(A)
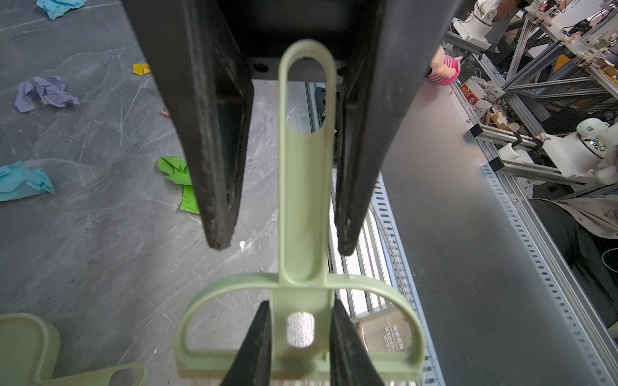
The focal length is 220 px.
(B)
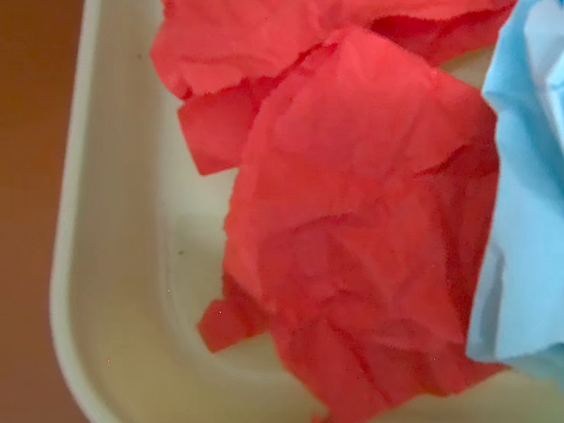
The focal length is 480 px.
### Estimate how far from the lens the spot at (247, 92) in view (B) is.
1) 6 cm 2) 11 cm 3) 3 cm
2)

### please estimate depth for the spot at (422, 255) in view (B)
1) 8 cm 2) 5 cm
1)

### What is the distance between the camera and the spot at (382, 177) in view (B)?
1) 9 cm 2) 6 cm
1)

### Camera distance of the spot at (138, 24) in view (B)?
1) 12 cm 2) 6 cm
1)

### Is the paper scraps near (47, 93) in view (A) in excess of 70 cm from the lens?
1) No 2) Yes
1)

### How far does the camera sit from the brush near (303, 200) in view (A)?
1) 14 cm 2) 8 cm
2)

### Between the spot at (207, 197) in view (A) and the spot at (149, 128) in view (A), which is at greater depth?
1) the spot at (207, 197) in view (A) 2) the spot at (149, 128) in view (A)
2)

